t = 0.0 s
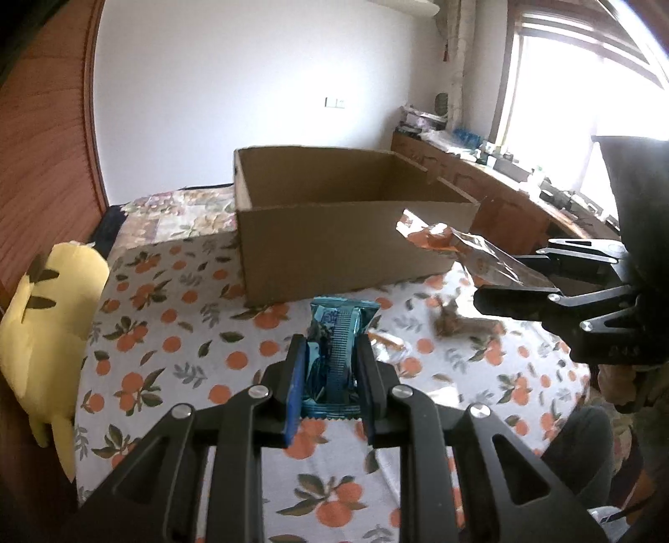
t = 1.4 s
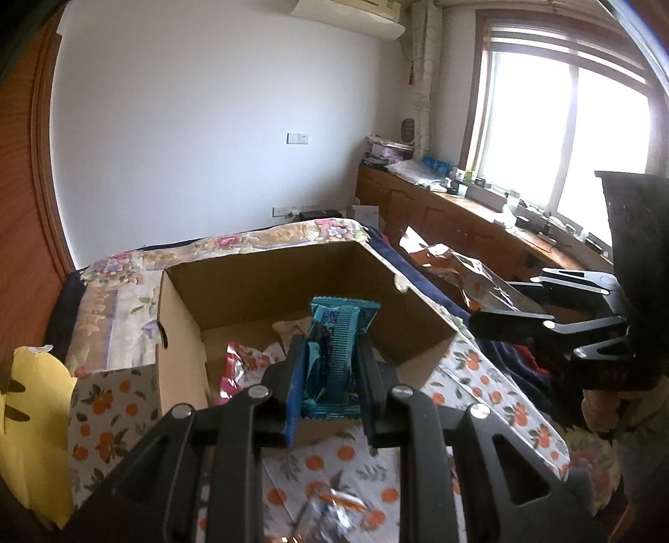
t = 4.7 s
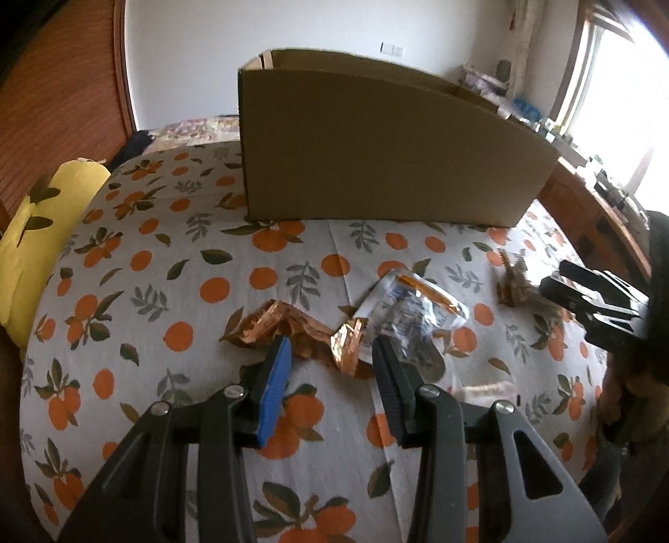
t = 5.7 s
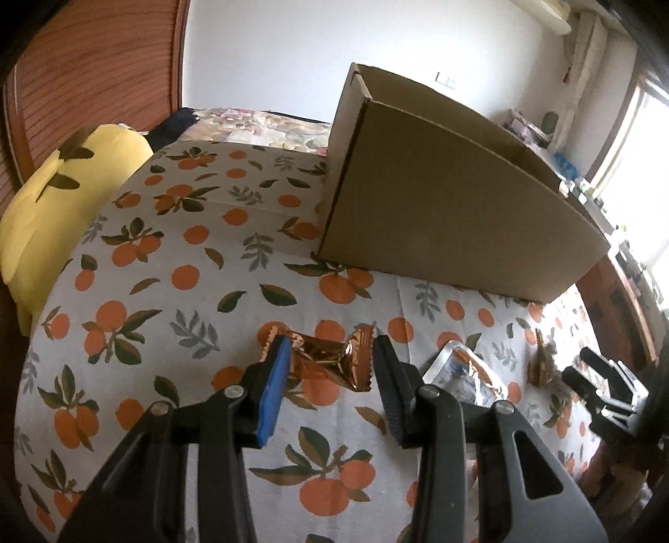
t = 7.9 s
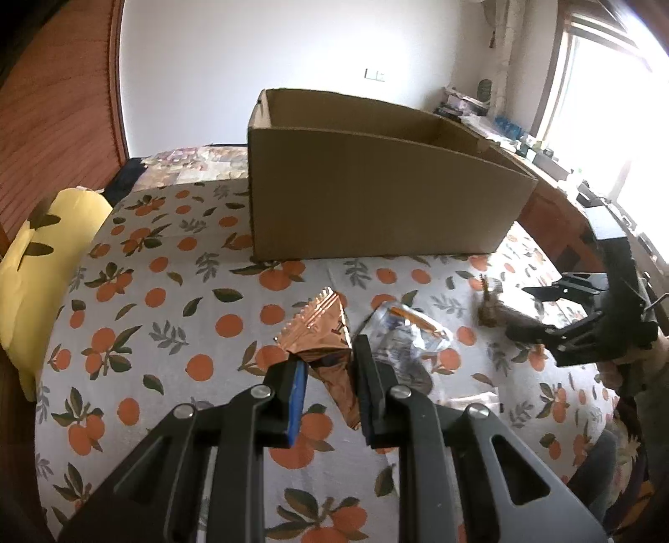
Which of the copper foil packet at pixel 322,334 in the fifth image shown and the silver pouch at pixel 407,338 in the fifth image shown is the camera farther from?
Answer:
The silver pouch.
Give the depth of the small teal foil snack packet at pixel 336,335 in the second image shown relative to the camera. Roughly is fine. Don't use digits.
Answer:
One hundred fifteen millimetres.
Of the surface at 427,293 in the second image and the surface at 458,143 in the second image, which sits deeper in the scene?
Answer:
The surface at 458,143 in the second image.
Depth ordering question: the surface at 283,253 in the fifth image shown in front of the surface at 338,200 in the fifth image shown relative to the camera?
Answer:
No.
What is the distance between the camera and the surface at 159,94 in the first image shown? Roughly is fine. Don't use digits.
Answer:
One thousand one hundred thirty-four millimetres.
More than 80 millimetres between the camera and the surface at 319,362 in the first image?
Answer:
Yes.
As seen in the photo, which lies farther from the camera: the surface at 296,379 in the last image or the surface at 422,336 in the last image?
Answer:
The surface at 422,336 in the last image.
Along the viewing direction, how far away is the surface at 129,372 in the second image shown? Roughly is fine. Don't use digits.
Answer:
Two hundred seventy-one millimetres.
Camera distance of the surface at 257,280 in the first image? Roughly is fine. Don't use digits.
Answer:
Two hundred fifty-five millimetres.
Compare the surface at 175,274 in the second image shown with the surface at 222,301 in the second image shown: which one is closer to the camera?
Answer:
The surface at 175,274 in the second image shown.
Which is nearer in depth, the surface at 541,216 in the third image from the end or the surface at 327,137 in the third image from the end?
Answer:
The surface at 327,137 in the third image from the end.
